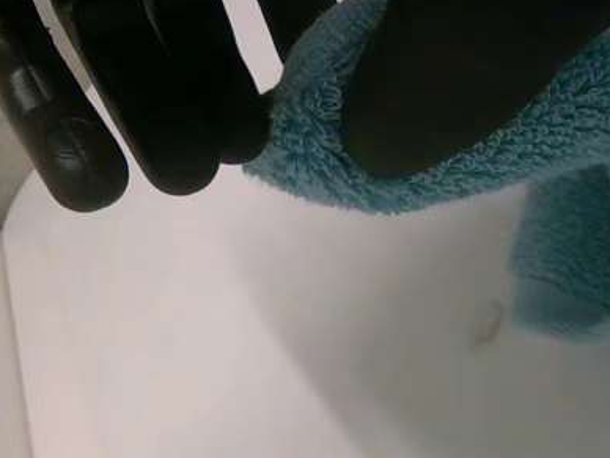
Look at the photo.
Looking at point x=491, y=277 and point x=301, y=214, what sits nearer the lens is point x=491, y=277.
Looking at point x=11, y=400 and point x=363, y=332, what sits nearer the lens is point x=363, y=332.
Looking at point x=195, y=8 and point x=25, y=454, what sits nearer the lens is point x=195, y=8.
